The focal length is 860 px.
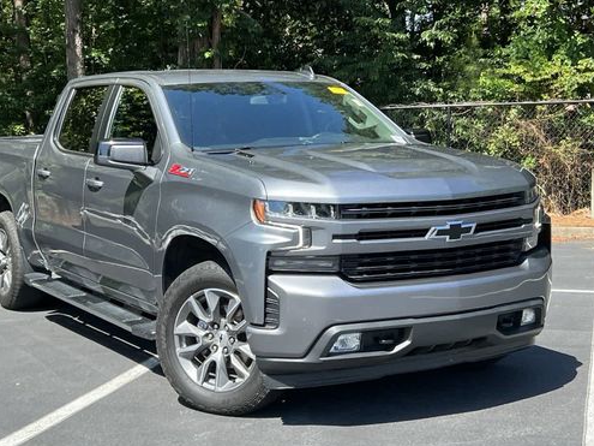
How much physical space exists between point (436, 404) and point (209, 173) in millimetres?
1840

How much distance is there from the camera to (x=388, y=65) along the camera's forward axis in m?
20.0

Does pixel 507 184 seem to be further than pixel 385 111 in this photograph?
No

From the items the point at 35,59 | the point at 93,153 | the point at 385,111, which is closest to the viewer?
the point at 93,153

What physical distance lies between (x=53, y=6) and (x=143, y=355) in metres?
19.4

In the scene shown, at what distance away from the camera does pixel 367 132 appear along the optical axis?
5.90m

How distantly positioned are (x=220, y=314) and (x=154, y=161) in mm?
1150

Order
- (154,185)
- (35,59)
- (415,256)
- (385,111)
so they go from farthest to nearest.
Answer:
1. (35,59)
2. (385,111)
3. (154,185)
4. (415,256)

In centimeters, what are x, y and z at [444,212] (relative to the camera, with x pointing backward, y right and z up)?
(-445, 76, 6)

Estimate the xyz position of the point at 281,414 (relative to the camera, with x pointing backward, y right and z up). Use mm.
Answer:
(-4829, -88, -1068)

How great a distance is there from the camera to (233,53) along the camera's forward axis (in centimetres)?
1992

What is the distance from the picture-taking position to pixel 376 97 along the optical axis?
20.0 metres

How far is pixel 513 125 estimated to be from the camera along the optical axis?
15.1 metres

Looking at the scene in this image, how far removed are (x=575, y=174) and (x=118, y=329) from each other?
33.4 feet

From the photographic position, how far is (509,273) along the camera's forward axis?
466cm

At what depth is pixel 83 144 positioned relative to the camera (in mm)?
6470

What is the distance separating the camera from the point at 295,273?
428cm

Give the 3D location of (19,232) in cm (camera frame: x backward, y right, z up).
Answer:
(-729, -238, -8)

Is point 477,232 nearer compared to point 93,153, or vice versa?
point 477,232

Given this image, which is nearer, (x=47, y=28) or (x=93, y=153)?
(x=93, y=153)

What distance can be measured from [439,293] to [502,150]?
11.4 meters

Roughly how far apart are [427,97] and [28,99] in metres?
10.2

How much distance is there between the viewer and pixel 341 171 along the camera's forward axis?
4524mm
